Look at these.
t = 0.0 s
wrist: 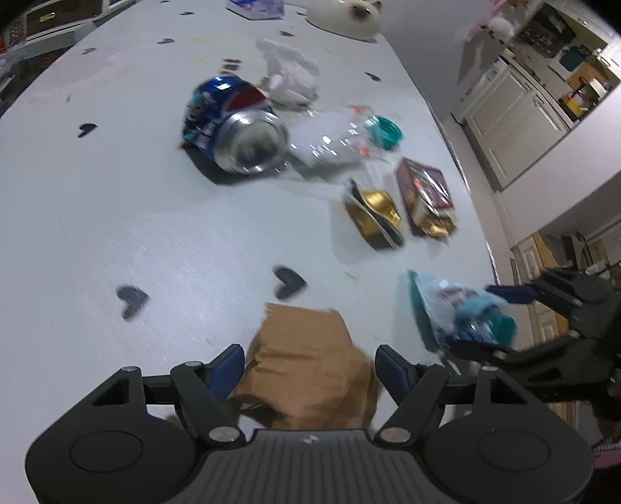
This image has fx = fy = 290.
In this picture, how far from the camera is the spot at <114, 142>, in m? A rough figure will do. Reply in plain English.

The spot at <114, 142> lies at roughly 0.21 m from the camera.

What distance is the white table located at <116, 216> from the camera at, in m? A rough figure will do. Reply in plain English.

Along the camera's viewing axis, the white table located at <116, 216> is 0.19 m out.

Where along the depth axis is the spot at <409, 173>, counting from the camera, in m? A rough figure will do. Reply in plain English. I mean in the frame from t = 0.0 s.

The spot at <409, 173> lies at roughly 0.28 m from the camera.

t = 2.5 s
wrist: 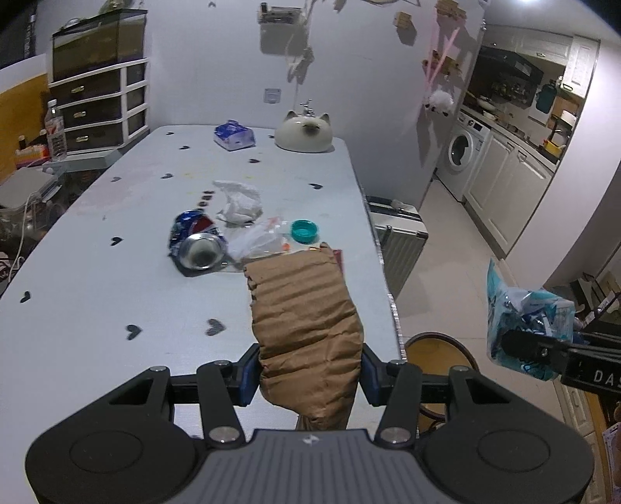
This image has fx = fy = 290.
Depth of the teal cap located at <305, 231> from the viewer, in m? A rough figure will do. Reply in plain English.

Along the camera's viewing axis, the teal cap located at <305, 231> is 0.53 m out.

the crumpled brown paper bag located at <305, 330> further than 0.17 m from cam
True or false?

false

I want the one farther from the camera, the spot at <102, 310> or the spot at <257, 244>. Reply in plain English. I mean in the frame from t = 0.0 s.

Given the spot at <102, 310> and the spot at <257, 244>, the farther one from the lens is the spot at <257, 244>.

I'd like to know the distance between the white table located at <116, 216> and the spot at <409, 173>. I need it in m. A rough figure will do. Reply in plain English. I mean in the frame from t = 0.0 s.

The direct distance between the white table located at <116, 216> and the spot at <409, 173> works out to 0.29 m.

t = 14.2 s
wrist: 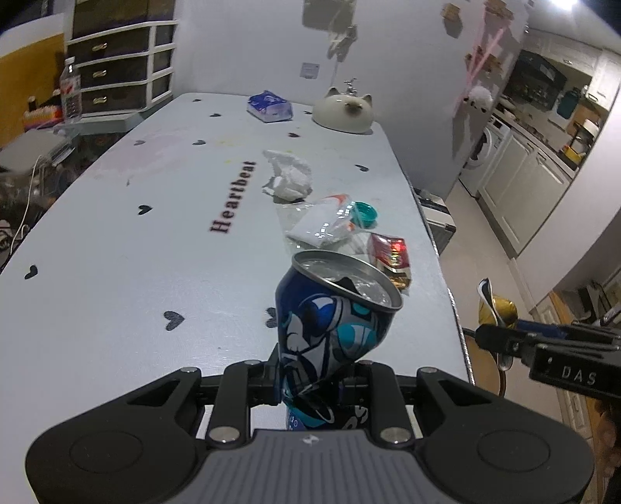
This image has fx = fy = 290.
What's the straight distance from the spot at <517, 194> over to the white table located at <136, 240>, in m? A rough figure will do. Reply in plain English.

As the crow flies, the spot at <517, 194> to the white table located at <136, 240> is 2.49 m.

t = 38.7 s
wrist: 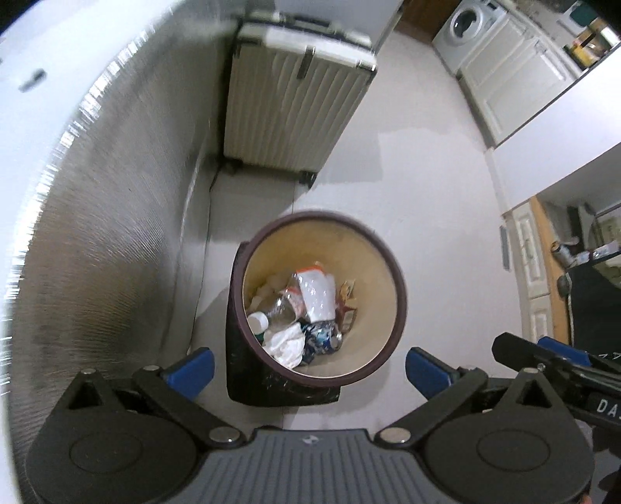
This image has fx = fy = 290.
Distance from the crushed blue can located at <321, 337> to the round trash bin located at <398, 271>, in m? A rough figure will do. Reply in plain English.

The distance separating the round trash bin located at <398, 271> and the crushed blue can located at <321, 337> is roughly 0.19 m.

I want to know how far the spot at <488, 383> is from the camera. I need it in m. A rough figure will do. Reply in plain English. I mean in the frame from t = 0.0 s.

Seen from the camera, the spot at <488, 383> lies at a depth of 0.08 m.

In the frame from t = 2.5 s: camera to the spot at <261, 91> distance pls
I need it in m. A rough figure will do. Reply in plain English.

The range from the camera to the spot at <261, 91> is 0.83 m.

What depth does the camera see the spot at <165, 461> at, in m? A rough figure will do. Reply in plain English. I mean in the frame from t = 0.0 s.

The camera sees the spot at <165, 461> at a depth of 0.05 m.

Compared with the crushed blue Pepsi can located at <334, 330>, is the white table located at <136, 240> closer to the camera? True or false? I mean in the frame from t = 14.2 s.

false

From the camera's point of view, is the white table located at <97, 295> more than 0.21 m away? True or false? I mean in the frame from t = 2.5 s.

true

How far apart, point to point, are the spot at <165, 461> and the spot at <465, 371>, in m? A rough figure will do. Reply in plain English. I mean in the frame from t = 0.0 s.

Straight-line distance, the spot at <165, 461> to the spot at <465, 371>: 0.27 m.

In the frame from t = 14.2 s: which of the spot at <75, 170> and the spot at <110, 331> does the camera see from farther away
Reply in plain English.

Between the spot at <110, 331> and the spot at <75, 170>, the one that lies farther from the camera is the spot at <75, 170>.

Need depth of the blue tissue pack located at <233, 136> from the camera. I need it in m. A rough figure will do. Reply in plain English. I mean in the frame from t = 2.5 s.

The picture puts the blue tissue pack located at <233, 136> at a depth of 0.73 m.

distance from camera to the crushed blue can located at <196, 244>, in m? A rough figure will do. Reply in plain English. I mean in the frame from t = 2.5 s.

The crushed blue can located at <196, 244> appears at a camera distance of 0.40 m.

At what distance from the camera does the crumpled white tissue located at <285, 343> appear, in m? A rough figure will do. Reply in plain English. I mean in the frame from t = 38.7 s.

The distance between the lens and the crumpled white tissue located at <285, 343> is 0.49 m.

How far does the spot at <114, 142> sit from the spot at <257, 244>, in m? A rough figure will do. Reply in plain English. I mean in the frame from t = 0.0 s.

The vector from the spot at <257, 244> to the spot at <114, 142> has a length of 0.19 m.

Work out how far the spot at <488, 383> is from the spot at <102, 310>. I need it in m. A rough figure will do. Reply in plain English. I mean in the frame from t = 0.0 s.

A string stretched from the spot at <488, 383> to the spot at <102, 310> would measure 0.22 m.

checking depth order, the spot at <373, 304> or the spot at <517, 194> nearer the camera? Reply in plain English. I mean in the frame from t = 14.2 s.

Depth-wise, of the spot at <373, 304> and the spot at <517, 194>, the nearer is the spot at <373, 304>.

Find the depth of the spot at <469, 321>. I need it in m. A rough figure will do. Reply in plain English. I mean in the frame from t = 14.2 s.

The spot at <469, 321> appears at a camera distance of 1.41 m.

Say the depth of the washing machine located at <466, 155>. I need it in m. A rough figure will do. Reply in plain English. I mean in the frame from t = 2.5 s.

From where the picture was taken, the washing machine located at <466, 155> is about 2.29 m away.

